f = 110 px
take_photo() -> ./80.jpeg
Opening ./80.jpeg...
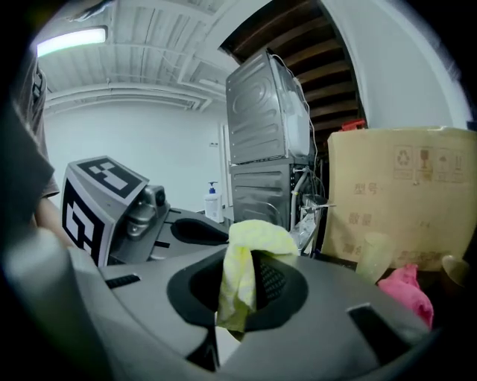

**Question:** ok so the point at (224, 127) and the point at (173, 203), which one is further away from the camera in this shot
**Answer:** The point at (224, 127).

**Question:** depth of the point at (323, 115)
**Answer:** About 4.0 feet.

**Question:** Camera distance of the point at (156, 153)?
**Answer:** About 5.4 feet.

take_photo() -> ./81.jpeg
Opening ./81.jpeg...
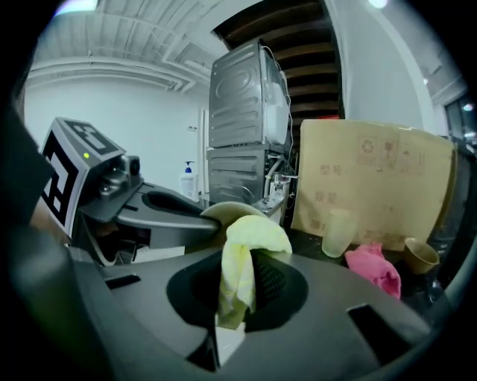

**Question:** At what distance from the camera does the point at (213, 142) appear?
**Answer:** About 2.6 feet.

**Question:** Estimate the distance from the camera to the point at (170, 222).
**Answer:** About 0.3 feet.

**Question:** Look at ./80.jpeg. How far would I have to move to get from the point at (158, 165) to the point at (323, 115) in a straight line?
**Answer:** About 8.9 feet.

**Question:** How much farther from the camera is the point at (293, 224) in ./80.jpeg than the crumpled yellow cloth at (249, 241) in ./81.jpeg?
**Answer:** 1.6 feet.

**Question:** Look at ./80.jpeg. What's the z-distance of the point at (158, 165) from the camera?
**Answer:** About 5.5 feet.

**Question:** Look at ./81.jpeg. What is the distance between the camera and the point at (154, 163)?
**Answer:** About 5.5 feet.

